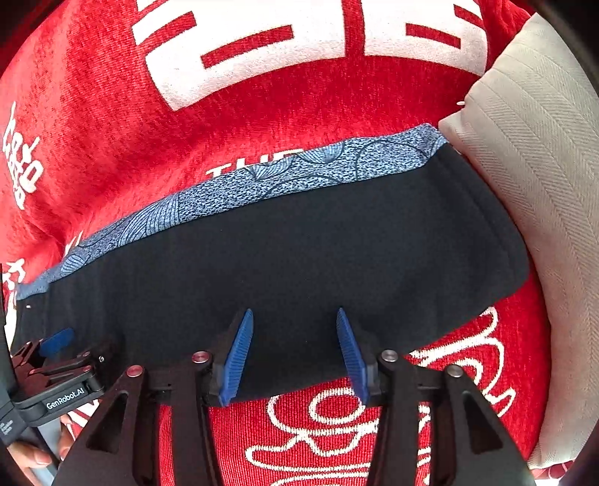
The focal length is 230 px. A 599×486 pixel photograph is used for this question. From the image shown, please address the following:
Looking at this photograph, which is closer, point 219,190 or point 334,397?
point 334,397

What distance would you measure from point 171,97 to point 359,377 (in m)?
0.230

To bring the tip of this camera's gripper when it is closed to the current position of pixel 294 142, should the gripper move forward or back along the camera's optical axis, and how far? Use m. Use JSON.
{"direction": "forward", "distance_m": 0.064}

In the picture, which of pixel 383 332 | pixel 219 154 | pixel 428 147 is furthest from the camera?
pixel 219 154

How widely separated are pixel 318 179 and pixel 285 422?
16.1cm

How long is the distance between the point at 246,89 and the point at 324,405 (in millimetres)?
242

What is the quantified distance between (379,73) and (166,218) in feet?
0.740

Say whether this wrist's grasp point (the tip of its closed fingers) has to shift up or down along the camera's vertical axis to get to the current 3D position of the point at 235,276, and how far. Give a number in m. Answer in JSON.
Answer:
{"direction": "up", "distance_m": 0.023}

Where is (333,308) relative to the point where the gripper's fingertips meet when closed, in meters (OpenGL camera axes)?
(0.020, 0.007, 0.008)

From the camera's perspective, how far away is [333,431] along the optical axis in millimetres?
105

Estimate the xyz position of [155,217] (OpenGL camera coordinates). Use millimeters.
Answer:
(-117, 31, -168)

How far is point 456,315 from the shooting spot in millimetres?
107

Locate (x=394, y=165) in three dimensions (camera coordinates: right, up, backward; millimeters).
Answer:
(75, 67, -154)

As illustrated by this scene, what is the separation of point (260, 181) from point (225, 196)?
28 millimetres

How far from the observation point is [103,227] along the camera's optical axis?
219 mm

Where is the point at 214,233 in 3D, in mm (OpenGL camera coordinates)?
(-56, 15, -154)

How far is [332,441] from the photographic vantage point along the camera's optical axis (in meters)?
0.102

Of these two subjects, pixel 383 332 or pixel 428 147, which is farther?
pixel 428 147

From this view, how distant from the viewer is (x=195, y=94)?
0.488ft

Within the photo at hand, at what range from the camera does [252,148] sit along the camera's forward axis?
19.9cm

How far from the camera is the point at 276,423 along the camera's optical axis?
11.1cm

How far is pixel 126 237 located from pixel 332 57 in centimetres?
23.8

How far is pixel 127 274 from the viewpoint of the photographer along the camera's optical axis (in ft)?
0.512

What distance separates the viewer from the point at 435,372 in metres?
0.065

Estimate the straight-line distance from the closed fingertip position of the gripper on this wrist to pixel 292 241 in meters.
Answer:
0.046

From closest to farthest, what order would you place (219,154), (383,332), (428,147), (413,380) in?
(413,380) → (383,332) → (428,147) → (219,154)

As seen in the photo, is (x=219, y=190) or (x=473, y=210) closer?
(x=473, y=210)
